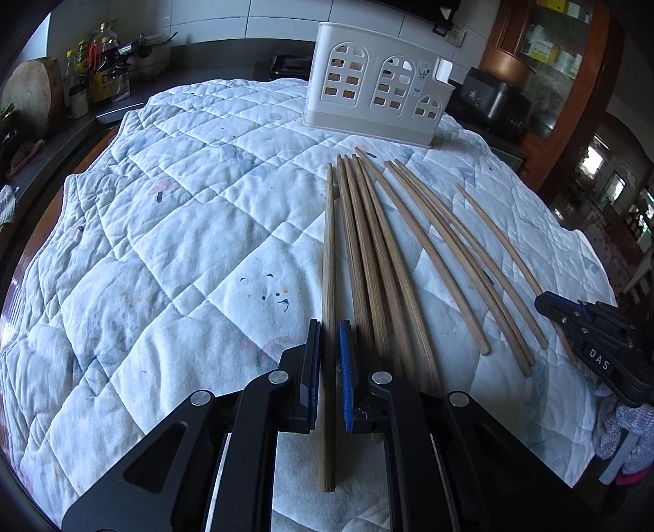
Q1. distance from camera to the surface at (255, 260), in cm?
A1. 14.7

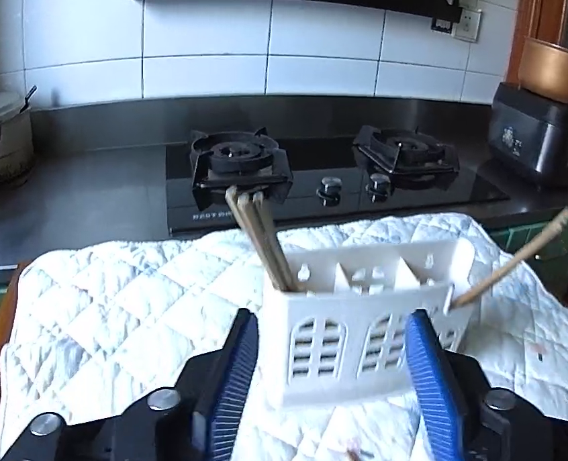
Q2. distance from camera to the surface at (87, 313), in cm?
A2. 46.1

